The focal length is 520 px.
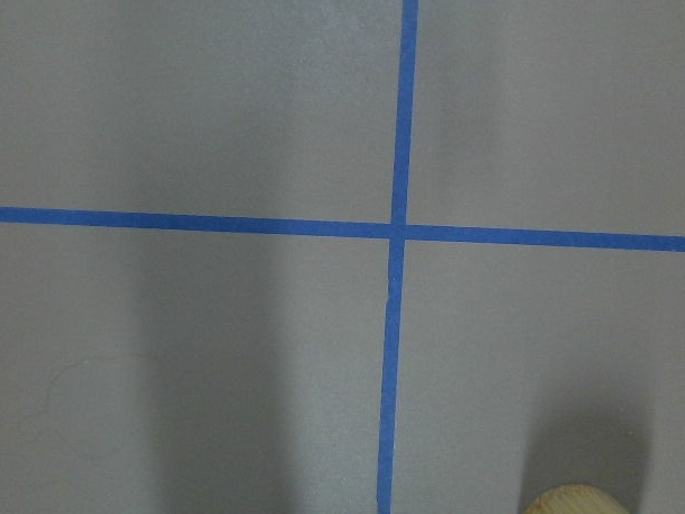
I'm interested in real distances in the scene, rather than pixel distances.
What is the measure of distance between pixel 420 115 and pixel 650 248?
6.86 inches

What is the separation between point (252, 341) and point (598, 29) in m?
0.30

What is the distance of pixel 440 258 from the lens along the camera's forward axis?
341mm

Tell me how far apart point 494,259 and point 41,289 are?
299mm

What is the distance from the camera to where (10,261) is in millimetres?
342

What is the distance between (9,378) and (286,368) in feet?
0.61

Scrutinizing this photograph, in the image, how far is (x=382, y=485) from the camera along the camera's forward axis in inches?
13.82

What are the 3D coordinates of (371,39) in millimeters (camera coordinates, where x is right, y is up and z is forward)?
(19, 139, 332)

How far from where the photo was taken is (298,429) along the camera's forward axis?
13.73 inches

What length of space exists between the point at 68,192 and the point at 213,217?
96 millimetres

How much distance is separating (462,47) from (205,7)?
167mm

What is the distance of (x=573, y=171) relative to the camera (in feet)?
1.11

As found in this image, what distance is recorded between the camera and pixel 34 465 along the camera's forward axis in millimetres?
351

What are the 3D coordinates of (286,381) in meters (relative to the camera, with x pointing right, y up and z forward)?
(-0.037, -0.083, 0.347)

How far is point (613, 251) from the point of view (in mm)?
341

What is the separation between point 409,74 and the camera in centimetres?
33.4

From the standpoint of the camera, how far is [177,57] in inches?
13.12

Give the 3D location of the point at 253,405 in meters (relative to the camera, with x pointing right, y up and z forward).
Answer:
(-0.059, -0.099, 0.348)
